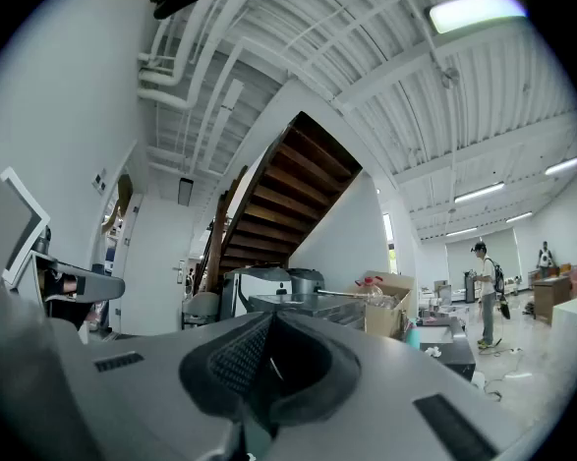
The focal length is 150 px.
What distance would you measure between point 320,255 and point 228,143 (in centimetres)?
206.2

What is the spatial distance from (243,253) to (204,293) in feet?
3.44

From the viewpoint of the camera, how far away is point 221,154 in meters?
1.82

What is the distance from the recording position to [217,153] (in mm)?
1796

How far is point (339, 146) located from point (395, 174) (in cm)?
127.2

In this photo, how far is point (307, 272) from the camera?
6.074ft

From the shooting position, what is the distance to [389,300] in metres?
1.12

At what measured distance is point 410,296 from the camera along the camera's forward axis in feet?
3.62

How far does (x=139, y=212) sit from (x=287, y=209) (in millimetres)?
2132

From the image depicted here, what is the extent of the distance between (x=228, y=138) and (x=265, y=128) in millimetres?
588

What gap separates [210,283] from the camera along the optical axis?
191.7 centimetres

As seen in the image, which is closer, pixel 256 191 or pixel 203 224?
pixel 256 191

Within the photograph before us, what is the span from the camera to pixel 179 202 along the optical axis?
91.50 inches

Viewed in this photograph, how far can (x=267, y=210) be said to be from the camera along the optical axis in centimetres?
202.1

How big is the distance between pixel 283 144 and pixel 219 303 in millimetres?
1908

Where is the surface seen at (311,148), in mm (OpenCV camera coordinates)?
(269, -941, 1604)

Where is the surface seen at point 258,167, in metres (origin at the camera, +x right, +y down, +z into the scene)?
(-0.347, -0.739, 1.643)

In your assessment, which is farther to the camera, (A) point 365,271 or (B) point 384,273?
(A) point 365,271

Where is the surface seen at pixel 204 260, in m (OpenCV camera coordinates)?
(-1.755, 0.631, 2.795)

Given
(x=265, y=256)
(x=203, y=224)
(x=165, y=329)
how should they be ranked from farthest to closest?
(x=203, y=224) > (x=265, y=256) > (x=165, y=329)

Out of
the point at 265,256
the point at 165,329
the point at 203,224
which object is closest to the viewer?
the point at 165,329

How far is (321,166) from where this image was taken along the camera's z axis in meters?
1.88
